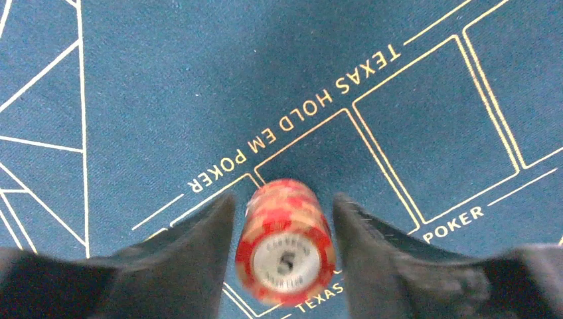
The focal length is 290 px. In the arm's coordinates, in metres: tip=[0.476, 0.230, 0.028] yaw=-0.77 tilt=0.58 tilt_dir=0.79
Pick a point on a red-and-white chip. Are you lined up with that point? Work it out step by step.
Red-and-white chip: at (286, 257)
Spot straight below the gripper: (282, 198)
Offset right in the image ≈ 0.001 m
Offset up in the image ≈ -0.009 m
Image right, in the arm's axes = (cos(yaw), sin(yaw)) = (cos(-0.77), sin(-0.77)) = (0.718, -0.696)
Image up, in the arm's axes = (-sin(yaw), cos(yaw)) = (0.696, 0.718)
Move = offset right × image right + offset up × image up = 0.001 × (0.718, -0.696) + (-0.009) × (0.696, 0.718) = (-0.006, -0.007) m
New position = tip + move = (0.476, 0.230) + (-0.006, -0.007) = (0.470, 0.223) m
Length of the move = √((-0.006)² + (-0.007)²) = 0.009 m
Lined up (within 0.02 m)? 0.009 < 0.02, so yes
